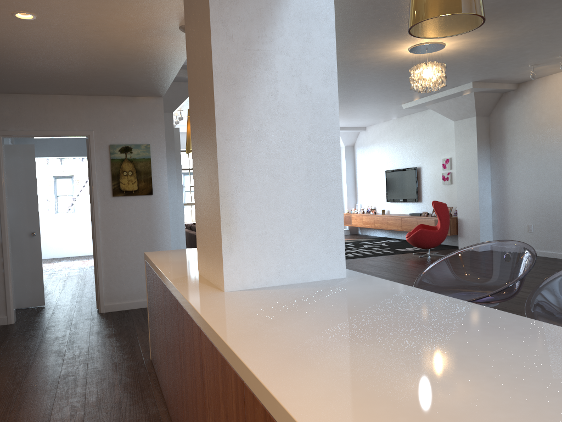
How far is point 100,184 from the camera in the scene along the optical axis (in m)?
5.62

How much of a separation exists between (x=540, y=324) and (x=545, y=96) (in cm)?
785

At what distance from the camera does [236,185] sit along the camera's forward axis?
2.14 m

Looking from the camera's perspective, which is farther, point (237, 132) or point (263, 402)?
point (237, 132)

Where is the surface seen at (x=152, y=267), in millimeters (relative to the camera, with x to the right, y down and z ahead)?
(-869, 385, 3300)

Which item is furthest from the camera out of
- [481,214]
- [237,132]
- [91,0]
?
[481,214]

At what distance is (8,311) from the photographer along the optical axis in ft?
17.4

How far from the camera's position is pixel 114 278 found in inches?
224

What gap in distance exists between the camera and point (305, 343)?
4.42ft

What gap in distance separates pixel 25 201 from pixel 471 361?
20.1 ft

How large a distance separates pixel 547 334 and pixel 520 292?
482 cm

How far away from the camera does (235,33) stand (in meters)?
2.13

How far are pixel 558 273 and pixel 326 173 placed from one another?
1036mm

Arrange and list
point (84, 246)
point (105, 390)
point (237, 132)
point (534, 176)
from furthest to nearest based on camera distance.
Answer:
point (84, 246), point (534, 176), point (105, 390), point (237, 132)

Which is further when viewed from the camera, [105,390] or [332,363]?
[105,390]

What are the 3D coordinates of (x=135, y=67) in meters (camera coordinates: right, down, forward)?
(-1.33, -1.32, 4.47)

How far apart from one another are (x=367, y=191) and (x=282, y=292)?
11742 millimetres

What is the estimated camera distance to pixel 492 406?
36.0 inches

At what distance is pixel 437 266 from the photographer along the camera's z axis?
92.5 inches

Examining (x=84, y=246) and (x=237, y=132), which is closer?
(x=237, y=132)

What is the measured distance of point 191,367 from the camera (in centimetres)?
201

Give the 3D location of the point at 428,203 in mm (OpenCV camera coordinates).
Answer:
(3346, -168, 11050)

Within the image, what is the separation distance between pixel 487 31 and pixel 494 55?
1188 millimetres
